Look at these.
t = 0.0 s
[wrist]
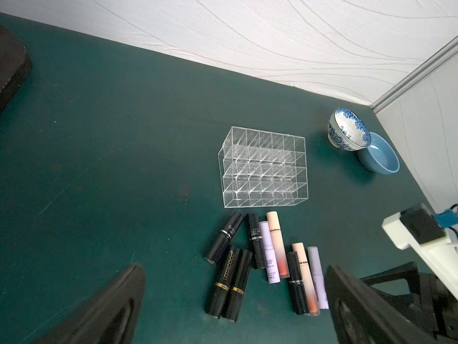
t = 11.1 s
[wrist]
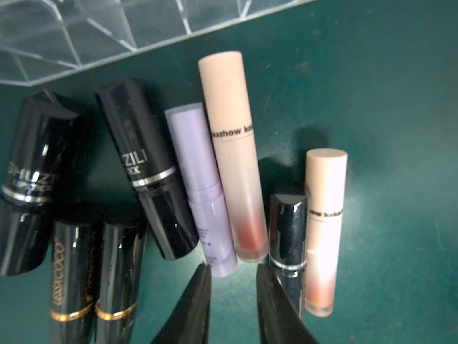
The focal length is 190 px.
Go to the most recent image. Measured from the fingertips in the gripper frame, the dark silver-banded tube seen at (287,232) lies 2.5 cm right, 1.9 cm up and 0.8 cm forward.
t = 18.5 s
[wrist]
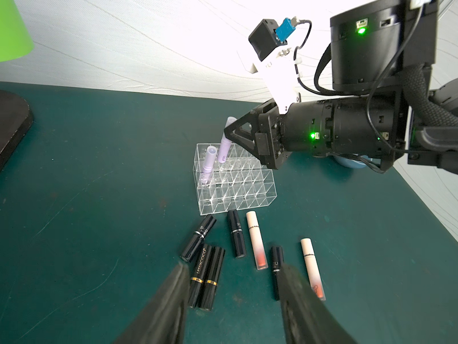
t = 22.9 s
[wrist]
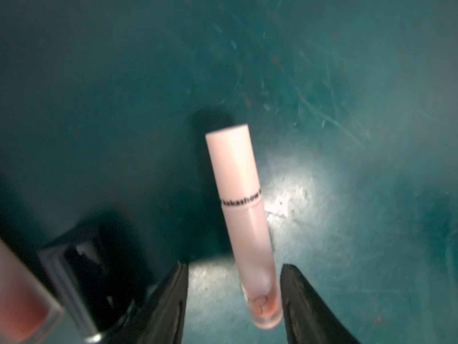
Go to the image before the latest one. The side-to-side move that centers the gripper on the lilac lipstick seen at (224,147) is 1.5 cm left.
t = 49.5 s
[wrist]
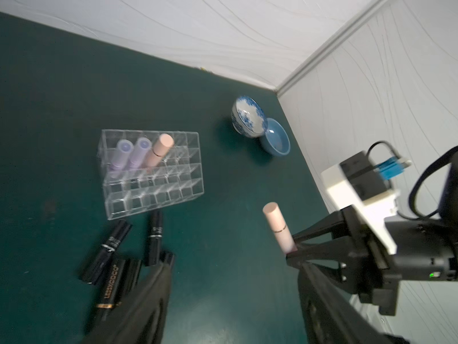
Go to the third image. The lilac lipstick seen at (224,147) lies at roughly 29.5 cm from the camera.
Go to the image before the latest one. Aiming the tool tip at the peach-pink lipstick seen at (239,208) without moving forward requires 0.2 cm right and 3.8 cm up.
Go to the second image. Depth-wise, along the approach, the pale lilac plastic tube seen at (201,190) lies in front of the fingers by 1.2 cm.
